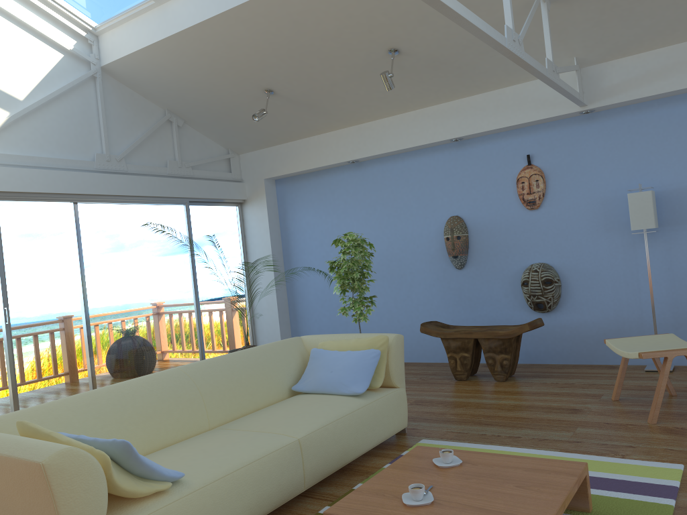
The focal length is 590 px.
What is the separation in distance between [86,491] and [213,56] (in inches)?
169

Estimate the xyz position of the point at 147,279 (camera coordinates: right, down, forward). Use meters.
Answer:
(-1.97, 0.22, 5.99)

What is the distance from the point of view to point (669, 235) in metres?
4.89

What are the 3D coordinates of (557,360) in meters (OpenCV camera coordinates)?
(1.96, 0.94, 5.45)

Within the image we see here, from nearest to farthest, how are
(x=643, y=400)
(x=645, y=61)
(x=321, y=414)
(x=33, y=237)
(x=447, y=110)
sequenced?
(x=321, y=414), (x=643, y=400), (x=645, y=61), (x=33, y=237), (x=447, y=110)

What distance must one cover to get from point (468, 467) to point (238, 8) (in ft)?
12.7

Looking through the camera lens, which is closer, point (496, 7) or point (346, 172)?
point (496, 7)

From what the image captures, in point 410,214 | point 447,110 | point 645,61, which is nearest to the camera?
point 645,61

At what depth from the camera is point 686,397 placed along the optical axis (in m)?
4.00

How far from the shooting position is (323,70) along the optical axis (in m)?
5.40

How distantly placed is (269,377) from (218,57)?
3.14 metres

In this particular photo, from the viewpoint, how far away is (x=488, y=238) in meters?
5.75

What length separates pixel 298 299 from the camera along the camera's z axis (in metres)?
7.09

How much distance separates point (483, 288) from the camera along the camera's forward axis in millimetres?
5803

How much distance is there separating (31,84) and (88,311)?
205 centimetres

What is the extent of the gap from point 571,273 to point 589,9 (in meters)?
2.21

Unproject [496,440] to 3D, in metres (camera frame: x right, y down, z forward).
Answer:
(0.90, 1.09, 3.52)

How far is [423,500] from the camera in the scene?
2.27 meters

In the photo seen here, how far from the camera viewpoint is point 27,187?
4.99 meters

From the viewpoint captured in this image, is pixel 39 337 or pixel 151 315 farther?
pixel 151 315

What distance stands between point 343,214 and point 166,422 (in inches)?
157

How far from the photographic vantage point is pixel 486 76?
17.2 ft

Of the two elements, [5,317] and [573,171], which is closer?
[5,317]
